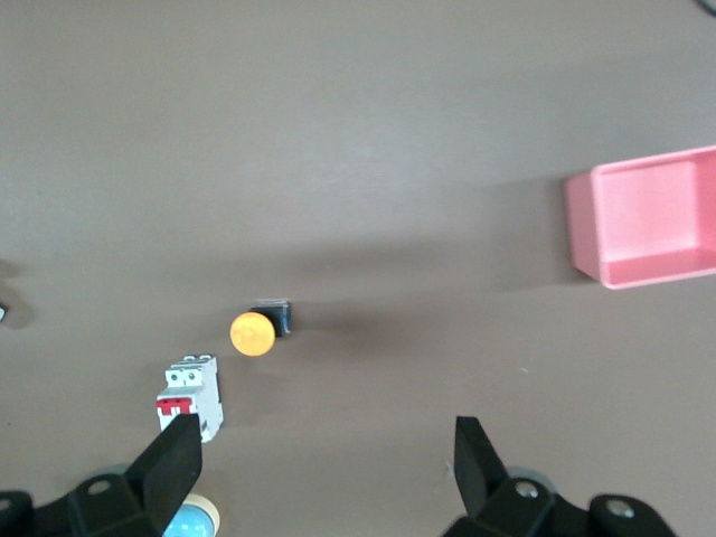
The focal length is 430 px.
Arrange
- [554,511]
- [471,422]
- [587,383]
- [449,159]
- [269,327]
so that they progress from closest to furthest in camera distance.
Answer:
[554,511], [471,422], [269,327], [449,159], [587,383]

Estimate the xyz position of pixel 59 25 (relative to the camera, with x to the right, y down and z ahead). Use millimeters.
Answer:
(-294, -240, 420)

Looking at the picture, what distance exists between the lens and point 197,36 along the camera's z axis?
0.420 m

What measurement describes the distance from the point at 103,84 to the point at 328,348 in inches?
13.75

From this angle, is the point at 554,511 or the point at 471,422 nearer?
the point at 554,511

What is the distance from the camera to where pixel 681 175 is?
43.4cm

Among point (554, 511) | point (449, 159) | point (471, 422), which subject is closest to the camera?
point (554, 511)

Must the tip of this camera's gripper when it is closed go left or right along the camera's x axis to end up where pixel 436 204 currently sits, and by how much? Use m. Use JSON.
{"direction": "right", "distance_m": 0.088}

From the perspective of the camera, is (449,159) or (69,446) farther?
(69,446)

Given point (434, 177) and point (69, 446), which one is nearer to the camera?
point (434, 177)

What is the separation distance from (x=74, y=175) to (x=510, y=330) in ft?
1.573

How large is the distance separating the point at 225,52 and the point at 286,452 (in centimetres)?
42.2

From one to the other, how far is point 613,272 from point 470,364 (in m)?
0.168

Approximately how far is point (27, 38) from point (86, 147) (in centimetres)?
11.4

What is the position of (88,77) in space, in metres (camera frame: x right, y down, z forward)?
(-0.270, -0.191, 0.426)

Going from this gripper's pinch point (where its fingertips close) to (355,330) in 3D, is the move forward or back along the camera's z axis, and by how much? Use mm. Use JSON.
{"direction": "forward", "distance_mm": 294}

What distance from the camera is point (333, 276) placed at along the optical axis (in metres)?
0.451

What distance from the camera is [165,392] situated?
1.344 feet

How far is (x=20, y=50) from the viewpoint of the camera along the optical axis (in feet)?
1.387

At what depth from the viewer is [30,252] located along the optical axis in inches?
17.64

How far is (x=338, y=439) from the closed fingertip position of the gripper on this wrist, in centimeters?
33.5

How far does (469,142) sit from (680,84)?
216 millimetres

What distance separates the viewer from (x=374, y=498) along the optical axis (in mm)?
483

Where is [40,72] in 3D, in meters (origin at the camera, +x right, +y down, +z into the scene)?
(-0.317, -0.196, 0.425)

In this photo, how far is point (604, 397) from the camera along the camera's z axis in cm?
46.7

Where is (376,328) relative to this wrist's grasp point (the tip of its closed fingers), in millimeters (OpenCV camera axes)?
(27, 2, 294)

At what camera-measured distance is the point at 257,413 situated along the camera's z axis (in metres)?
0.470
